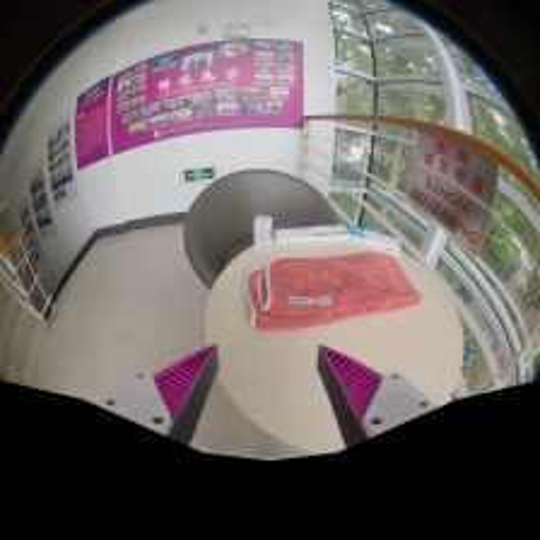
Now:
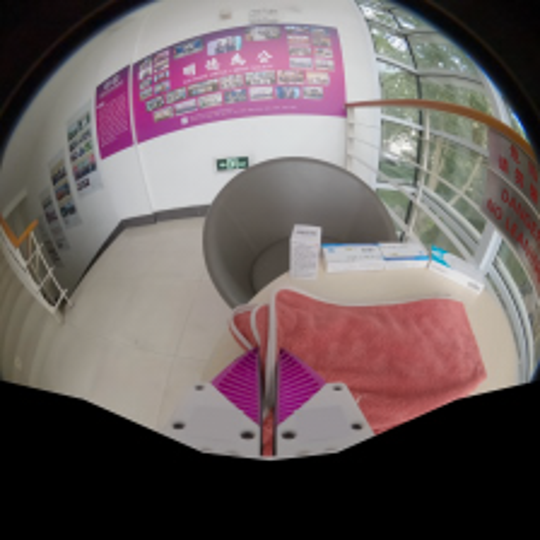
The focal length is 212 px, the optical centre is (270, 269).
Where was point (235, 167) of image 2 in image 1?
[201, 177]
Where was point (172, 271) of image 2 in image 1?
[148, 274]
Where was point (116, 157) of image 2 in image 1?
[92, 168]
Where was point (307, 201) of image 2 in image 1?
[265, 205]
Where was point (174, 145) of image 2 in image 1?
[146, 158]
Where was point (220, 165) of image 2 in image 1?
[188, 175]
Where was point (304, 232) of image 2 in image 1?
[262, 220]
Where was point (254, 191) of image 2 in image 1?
[222, 198]
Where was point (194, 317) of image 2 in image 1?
[172, 311]
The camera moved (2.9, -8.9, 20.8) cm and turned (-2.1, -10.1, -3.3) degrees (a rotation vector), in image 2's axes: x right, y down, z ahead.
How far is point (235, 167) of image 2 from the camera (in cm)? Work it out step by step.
Same point in image 1: (201, 177)
Lens distortion: too large to triangulate
Estimated depth ≈ 196.3 cm
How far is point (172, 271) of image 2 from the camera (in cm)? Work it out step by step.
Same point in image 1: (148, 274)
Lens distortion: too large to triangulate
Estimated depth ≈ 158.7 cm
